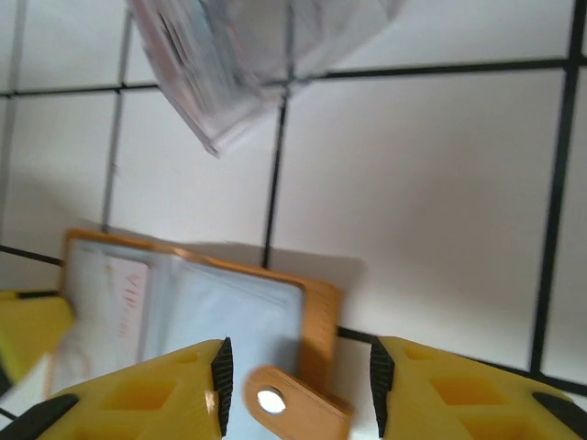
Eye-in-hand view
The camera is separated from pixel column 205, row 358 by 0.077 metres.
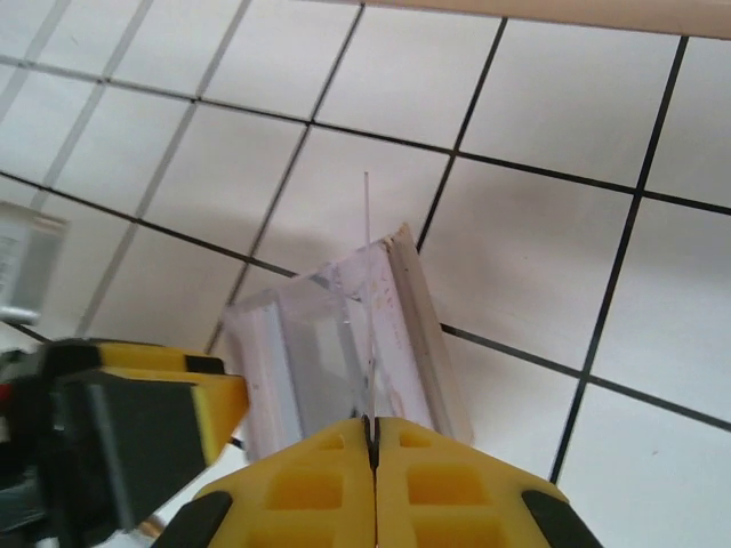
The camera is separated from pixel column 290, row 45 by 0.323 metres.
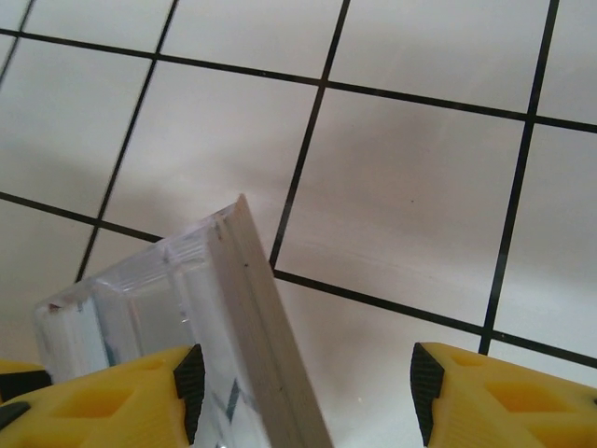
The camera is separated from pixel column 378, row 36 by 0.189 metres.
